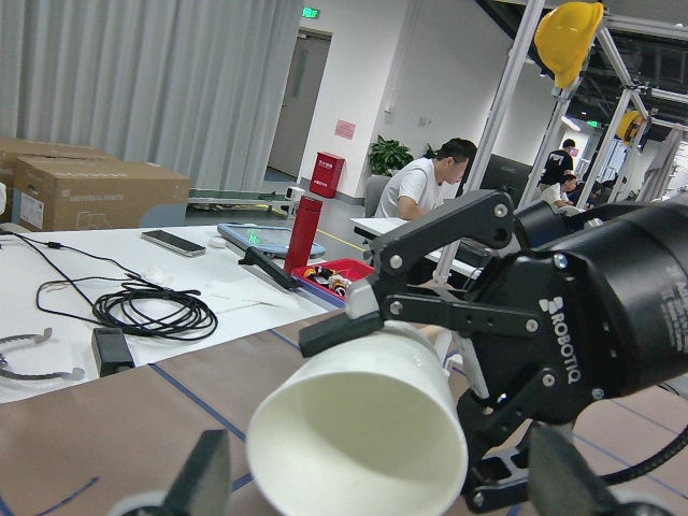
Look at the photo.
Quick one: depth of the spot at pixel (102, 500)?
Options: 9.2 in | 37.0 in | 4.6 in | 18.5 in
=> 18.5 in
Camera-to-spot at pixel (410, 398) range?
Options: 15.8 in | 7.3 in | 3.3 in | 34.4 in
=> 7.3 in
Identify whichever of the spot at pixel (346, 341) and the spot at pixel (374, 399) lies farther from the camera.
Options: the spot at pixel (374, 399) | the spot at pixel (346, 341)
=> the spot at pixel (346, 341)
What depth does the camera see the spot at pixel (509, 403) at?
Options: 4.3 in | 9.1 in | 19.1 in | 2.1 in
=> 9.1 in
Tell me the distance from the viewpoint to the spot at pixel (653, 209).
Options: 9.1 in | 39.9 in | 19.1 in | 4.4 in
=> 9.1 in
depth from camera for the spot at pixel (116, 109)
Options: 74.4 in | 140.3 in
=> 140.3 in
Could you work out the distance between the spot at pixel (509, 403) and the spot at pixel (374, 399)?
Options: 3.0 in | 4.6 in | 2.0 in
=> 3.0 in
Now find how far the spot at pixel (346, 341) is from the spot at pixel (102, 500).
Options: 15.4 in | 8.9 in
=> 15.4 in
